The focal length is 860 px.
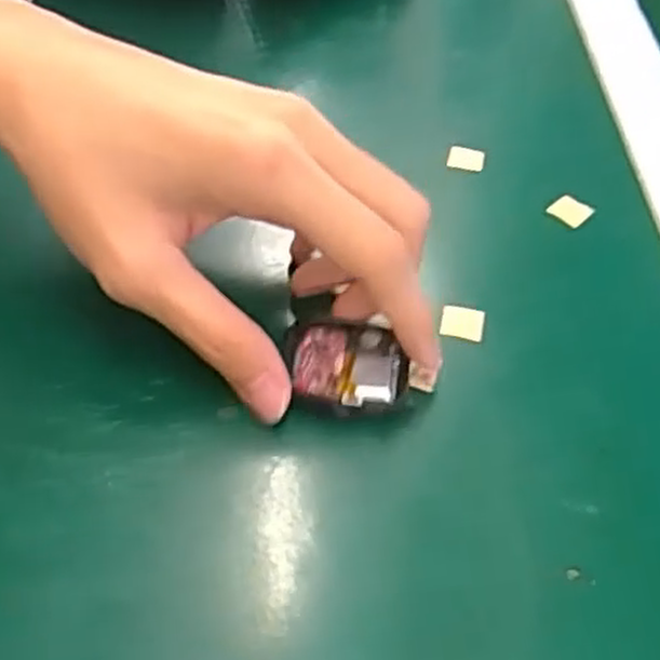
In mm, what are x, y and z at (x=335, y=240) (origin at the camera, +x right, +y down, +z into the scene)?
(2, -27, 270)

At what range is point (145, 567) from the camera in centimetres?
25.5

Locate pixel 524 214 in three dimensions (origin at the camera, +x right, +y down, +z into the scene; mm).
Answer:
(86, -51, 386)

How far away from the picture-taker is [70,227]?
0.894 ft

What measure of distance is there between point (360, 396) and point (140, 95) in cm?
12.0

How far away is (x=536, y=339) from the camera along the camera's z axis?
34.0cm

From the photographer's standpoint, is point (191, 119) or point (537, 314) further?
point (537, 314)

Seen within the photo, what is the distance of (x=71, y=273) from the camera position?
0.332 meters

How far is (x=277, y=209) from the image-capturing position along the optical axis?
26.7 cm

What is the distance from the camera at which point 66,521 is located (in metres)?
0.263

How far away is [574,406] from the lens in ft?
1.049

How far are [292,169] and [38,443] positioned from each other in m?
0.122

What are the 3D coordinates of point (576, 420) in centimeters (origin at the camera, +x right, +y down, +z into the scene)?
(9.0, 3.4, 31.4)

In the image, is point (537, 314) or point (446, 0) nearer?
point (537, 314)

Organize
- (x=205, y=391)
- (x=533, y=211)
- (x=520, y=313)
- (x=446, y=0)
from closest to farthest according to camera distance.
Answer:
(x=205, y=391) → (x=520, y=313) → (x=533, y=211) → (x=446, y=0)

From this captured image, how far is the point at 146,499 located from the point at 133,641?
0.045m

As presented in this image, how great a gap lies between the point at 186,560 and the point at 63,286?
12.5 cm

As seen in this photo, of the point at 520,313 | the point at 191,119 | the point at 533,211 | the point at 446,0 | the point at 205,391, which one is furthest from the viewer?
the point at 446,0

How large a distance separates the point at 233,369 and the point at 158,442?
35mm

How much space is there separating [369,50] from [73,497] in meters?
0.294

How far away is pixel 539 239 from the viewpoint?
0.378 metres

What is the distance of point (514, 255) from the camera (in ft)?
1.221
